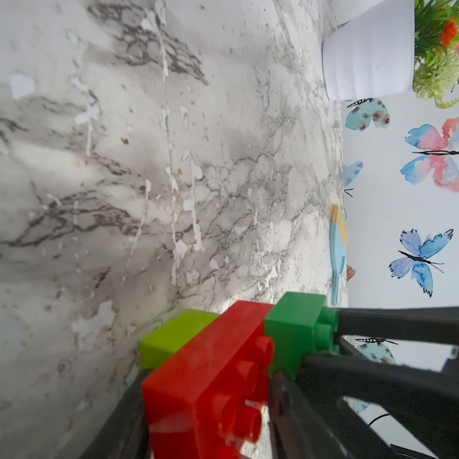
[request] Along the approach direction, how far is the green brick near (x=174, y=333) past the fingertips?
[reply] 0.009 m
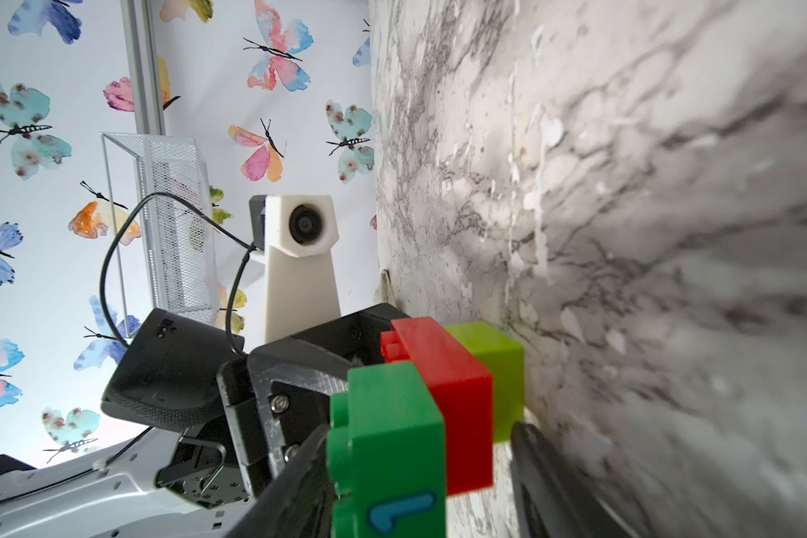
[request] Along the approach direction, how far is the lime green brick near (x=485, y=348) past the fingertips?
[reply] 0.019 m
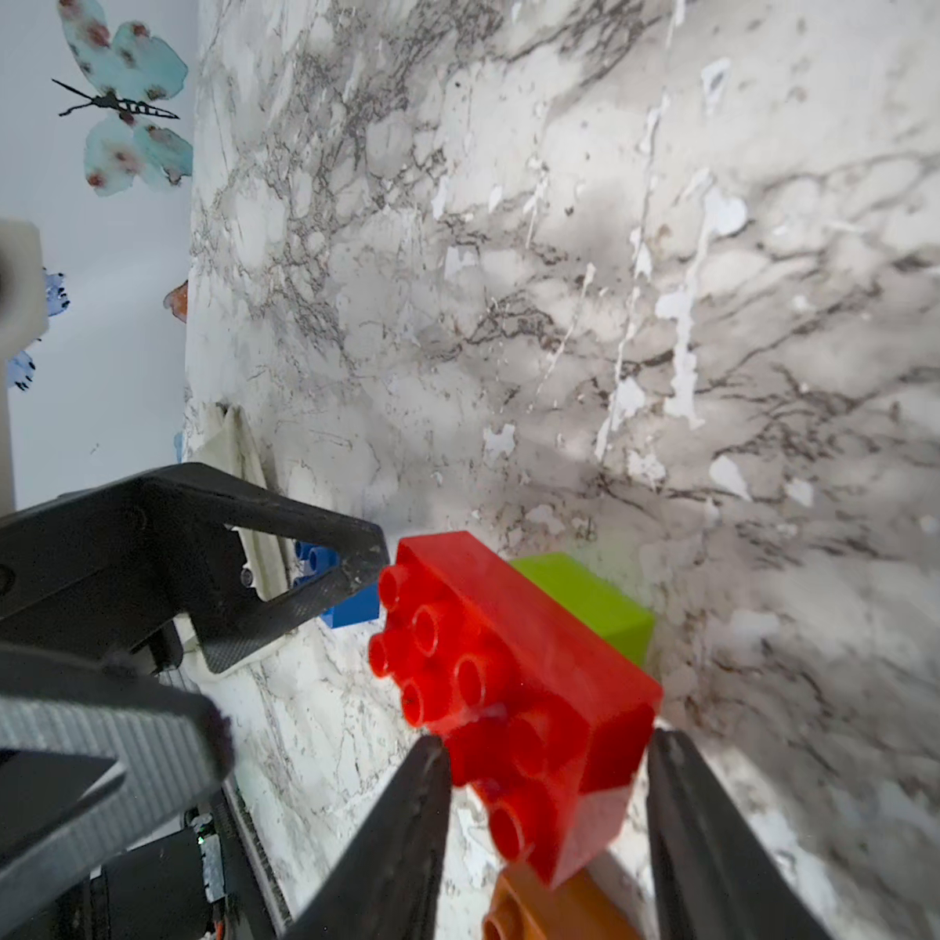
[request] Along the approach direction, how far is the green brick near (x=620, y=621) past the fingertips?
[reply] 0.023 m
